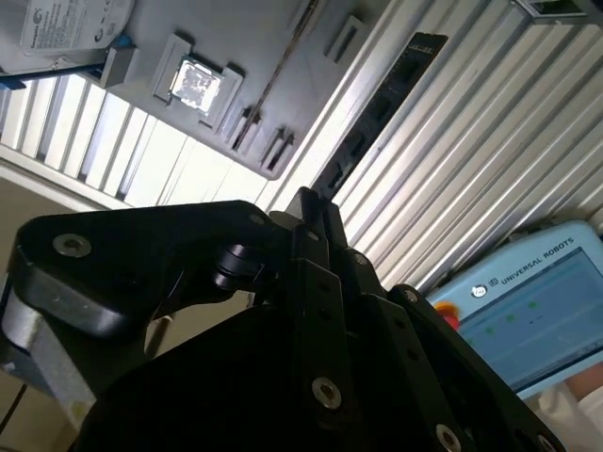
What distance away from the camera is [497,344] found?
17.36 inches

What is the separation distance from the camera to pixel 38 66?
0.711 ft

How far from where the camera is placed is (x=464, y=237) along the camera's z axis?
1.330ft

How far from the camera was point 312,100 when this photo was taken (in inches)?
12.86

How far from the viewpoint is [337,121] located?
0.344m

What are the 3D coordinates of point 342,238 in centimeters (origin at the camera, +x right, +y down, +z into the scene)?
(1.5, 0.5, 13.4)

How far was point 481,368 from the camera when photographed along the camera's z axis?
0.301ft

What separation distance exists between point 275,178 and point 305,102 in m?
0.079

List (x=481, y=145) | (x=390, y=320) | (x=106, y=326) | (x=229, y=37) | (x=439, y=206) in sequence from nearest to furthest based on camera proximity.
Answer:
1. (x=106, y=326)
2. (x=390, y=320)
3. (x=229, y=37)
4. (x=481, y=145)
5. (x=439, y=206)

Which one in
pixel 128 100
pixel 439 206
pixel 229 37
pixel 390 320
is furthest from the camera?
pixel 439 206

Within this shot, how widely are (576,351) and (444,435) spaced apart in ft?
1.668

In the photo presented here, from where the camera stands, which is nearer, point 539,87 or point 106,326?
point 106,326

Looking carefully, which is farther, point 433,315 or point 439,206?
point 439,206

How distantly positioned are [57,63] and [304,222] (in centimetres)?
21.2

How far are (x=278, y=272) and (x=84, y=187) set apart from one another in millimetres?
344

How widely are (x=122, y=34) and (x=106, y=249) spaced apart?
0.961 feet

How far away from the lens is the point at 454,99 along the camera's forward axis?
33.5 cm

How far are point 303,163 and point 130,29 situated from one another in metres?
0.183

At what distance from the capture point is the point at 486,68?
32.3cm

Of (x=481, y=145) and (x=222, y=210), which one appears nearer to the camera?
(x=222, y=210)

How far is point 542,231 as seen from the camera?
37.5cm

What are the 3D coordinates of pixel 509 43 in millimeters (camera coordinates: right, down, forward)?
(177, -155, 314)

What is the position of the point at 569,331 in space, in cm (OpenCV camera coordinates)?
(31.5, 12.5, 43.2)
